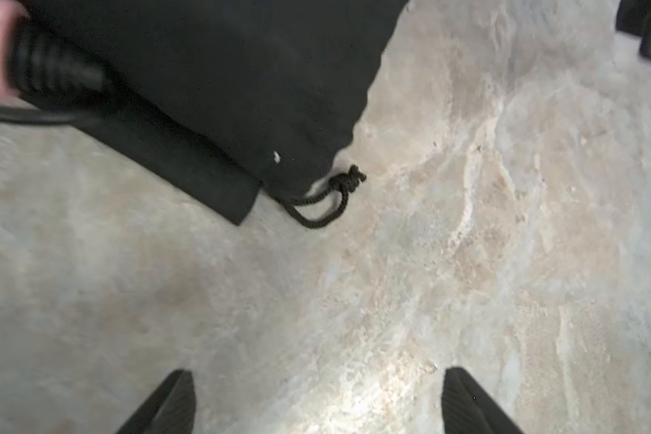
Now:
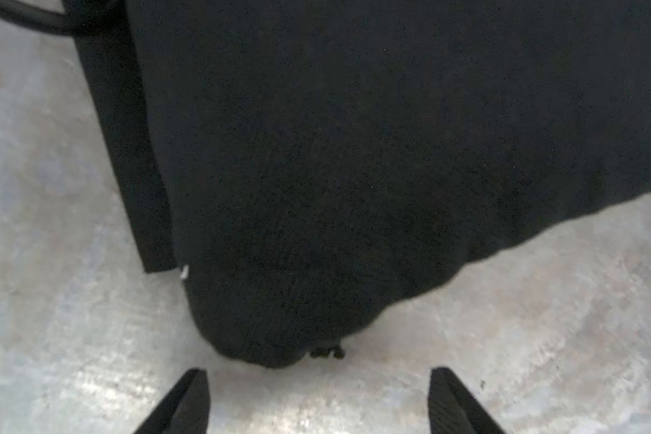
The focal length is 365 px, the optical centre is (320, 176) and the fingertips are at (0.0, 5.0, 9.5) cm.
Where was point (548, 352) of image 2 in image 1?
[448, 104]
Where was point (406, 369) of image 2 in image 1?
[397, 166]
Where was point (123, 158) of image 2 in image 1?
[183, 168]
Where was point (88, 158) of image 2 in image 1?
[153, 196]
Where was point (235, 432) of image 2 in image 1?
[348, 267]
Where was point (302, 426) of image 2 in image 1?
[375, 236]
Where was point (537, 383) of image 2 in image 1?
[456, 123]
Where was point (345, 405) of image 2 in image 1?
[386, 208]
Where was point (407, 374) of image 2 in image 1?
[400, 168]
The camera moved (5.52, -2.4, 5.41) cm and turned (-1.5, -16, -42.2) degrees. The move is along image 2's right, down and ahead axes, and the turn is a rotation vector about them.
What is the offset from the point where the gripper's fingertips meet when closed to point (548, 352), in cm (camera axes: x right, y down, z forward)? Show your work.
Match in image 1: (448, 104)
Lens distortion: small, but non-square pixels can throw off triangulation
Estimated depth: about 13.9 cm
Right of the camera: about 8.7 cm
Down from the camera: about 6.3 cm
Offset = (right, down, depth) - fingertips = (8.7, 6.3, 13.9) - (0.0, 5.0, 9.5) = (8.7, 1.3, 4.4) cm
Between the fingers? no
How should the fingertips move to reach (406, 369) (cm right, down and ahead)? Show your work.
Match in image 1: (397, 166)
Lens distortion: small, but non-square pixels can throw off triangulation
Estimated depth: about 12.8 cm
Right of the camera: about 3.0 cm
Down from the camera: about 6.3 cm
Offset = (right, down, depth) - fingertips = (3.0, 6.3, 12.8) - (0.0, 5.0, 9.5) = (3.0, 1.3, 3.3) cm
Between the fingers? no
